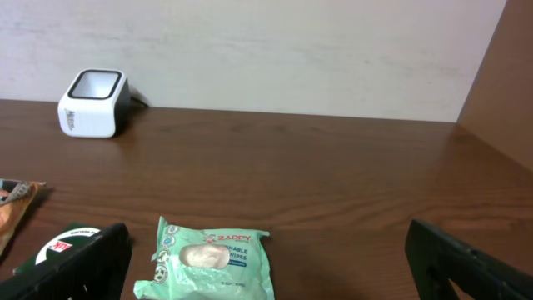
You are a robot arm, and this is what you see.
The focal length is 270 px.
To get my fingers lined up with the pale green wipes pack, which way and how far do I move sideways (metres)? No need to be exact. Answer: Roughly 0.04 m left for the pale green wipes pack.
Looking through the wrist camera, do I go up or down to face the pale green wipes pack head-on? Answer: Shift down, then it points at the pale green wipes pack.
What forward distance along the gripper's axis separates the fingertips from the pale green wipes pack (metres)? No need to be exact. Answer: Looks like 0.10 m.
In the direction the gripper is pointing, how far off is the orange-printed packet (metres)? No need to be exact. Answer: The orange-printed packet is 0.17 m ahead.
